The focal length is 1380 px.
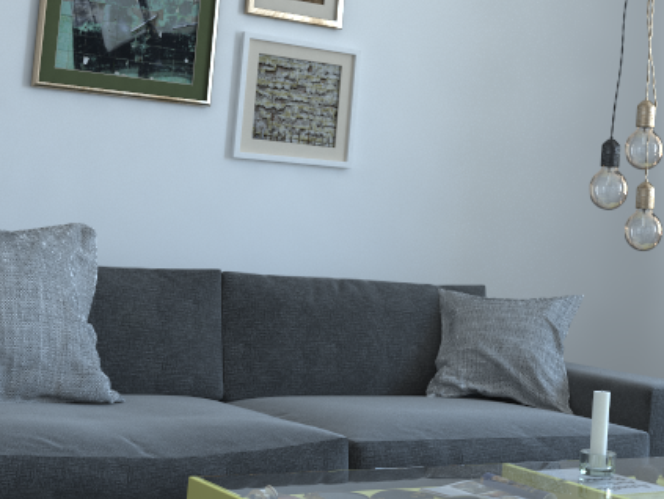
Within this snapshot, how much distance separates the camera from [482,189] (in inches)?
195

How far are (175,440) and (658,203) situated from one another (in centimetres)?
274

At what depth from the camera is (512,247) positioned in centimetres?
504

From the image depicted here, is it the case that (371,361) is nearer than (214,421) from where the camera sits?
No

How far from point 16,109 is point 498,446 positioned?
1.72m

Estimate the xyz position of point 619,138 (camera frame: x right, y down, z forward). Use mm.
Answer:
(1109, -424, 5259)

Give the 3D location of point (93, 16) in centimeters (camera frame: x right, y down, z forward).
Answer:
(-72, -71, 425)

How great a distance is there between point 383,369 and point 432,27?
129cm

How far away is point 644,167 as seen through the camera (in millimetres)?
2566

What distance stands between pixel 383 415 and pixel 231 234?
1084 millimetres

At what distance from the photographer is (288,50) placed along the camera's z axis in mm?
4549

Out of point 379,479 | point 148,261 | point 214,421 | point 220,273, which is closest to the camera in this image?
point 214,421

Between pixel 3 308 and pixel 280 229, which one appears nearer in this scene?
pixel 3 308

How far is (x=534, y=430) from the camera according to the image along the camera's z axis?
3.69 meters

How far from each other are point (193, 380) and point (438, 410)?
2.31 feet

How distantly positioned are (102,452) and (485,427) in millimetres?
1028

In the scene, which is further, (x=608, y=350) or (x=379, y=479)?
(x=379, y=479)

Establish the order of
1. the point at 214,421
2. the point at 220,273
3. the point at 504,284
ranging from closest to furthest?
the point at 214,421, the point at 220,273, the point at 504,284

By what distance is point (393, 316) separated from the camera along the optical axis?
4.32 meters

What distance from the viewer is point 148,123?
14.3 feet

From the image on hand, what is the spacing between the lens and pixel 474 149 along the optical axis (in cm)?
494

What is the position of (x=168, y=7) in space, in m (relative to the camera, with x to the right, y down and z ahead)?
(-0.51, -0.76, 4.36)

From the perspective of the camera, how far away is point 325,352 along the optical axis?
13.7ft
